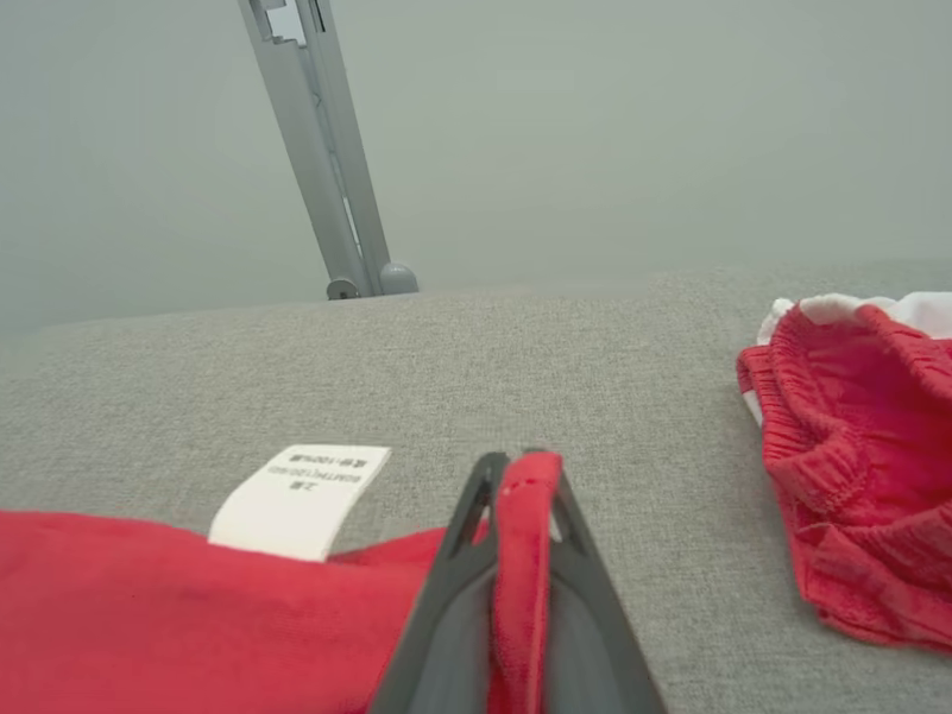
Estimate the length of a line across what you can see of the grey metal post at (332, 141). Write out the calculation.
Actual size ≈ 7.6 cm
Endpoints: (287, 155), (359, 133)
Size in the image = √((359 - 287)² + (155 - 133)²) = 75 px
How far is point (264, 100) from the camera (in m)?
0.548
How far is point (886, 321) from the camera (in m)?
0.176
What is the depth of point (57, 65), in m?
0.526
